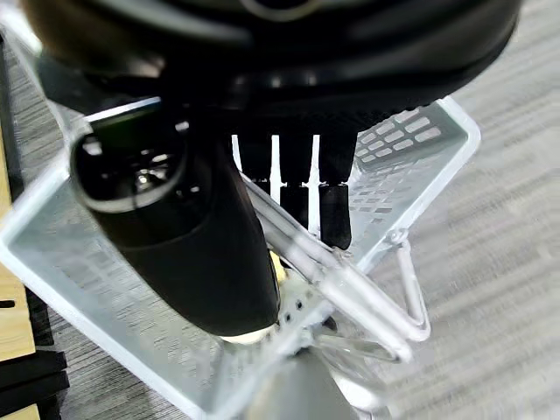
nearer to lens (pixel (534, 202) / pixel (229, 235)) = pixel (229, 235)
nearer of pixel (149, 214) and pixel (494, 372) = pixel (149, 214)
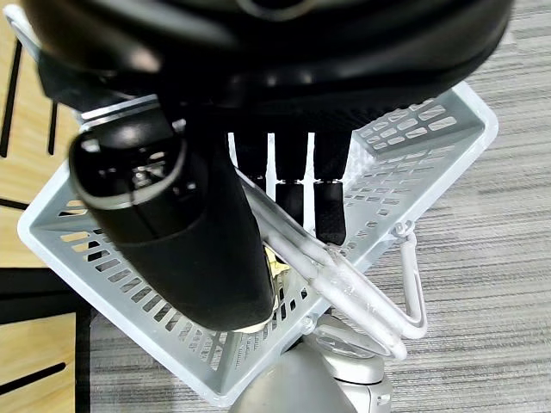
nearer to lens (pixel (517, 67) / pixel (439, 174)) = pixel (439, 174)
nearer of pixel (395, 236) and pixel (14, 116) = pixel (395, 236)
